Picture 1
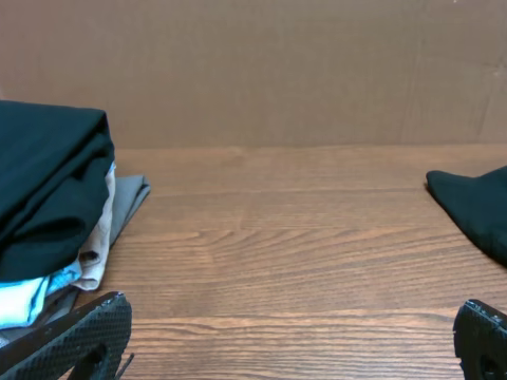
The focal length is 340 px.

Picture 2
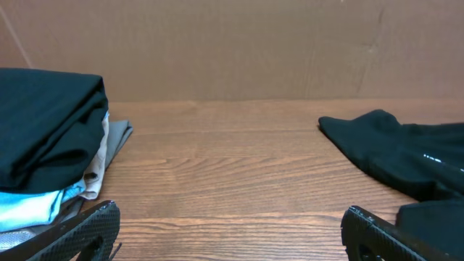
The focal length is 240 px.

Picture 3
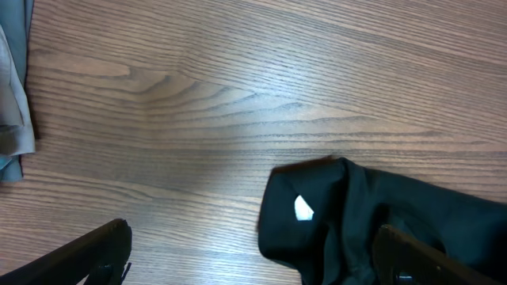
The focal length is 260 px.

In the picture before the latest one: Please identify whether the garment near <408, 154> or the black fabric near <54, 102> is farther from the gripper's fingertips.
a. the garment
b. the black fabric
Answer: a
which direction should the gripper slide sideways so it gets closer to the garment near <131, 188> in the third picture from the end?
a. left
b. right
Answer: a
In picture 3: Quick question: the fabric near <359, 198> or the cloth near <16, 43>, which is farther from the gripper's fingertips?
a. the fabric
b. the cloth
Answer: b
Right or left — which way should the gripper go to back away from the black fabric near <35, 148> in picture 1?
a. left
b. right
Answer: b
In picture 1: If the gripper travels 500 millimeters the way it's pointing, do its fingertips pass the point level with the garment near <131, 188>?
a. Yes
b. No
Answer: a
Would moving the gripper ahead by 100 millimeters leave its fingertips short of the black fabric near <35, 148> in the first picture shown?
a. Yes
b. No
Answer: a
